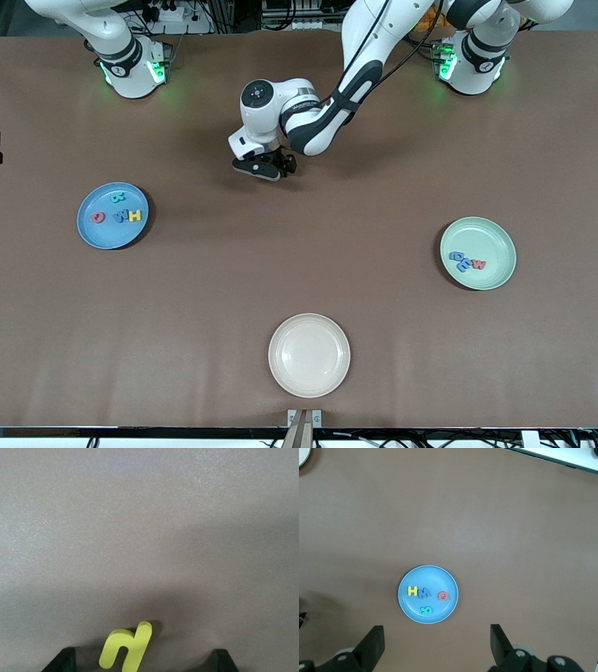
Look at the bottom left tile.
Q1. To aim straight at the yellow foam lowercase letter at column 136, row 652, how far up or down in the tool frame should the gripper travel?
A1. up by 1.9 cm

Q2. lateral delta fingertips to the yellow foam lowercase letter at column 136, row 652
A2. left by 0.3 cm

